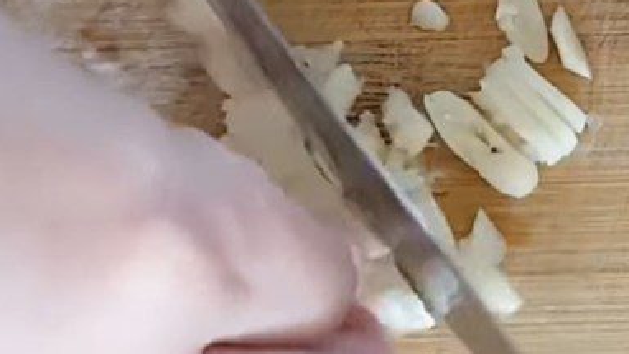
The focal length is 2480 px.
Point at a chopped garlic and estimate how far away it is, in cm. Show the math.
Position in the image: (481, 145)
Opposite edges: (427, 96), (531, 191)
Size in pixels = √((531 − 427)² + (191 − 96)²) = 141 px
True size ≈ 2.5 cm
Distance = focal length × true size ÷ size in pixels = 2480 × 2.5 ÷ 141 = 44.0 cm
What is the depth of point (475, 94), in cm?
44.9
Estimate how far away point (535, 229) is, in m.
0.443
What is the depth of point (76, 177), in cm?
35.3
